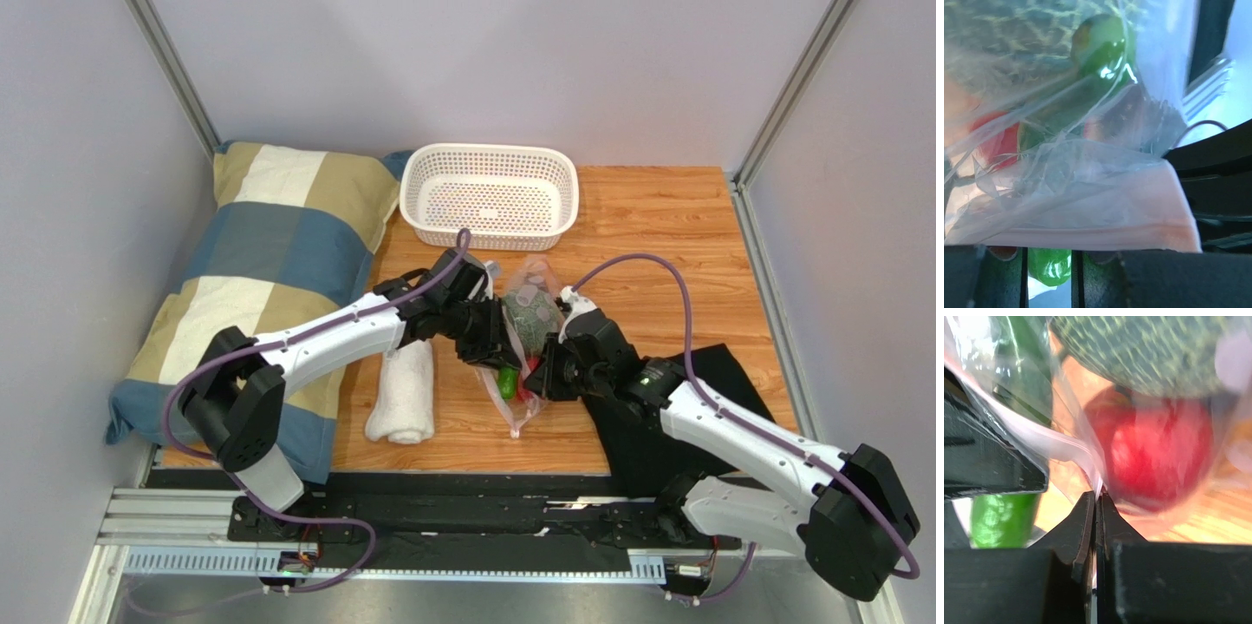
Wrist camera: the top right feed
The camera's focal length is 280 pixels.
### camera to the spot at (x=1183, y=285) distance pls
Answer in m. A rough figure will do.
0.03 m

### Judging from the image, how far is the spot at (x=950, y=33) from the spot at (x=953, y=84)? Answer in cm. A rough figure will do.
3 cm

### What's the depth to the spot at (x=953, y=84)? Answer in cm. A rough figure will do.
19 cm

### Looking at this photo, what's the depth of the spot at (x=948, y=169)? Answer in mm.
195 mm

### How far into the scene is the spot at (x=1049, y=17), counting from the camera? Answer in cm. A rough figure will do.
22 cm

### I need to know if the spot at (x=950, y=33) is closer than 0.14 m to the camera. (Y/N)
N

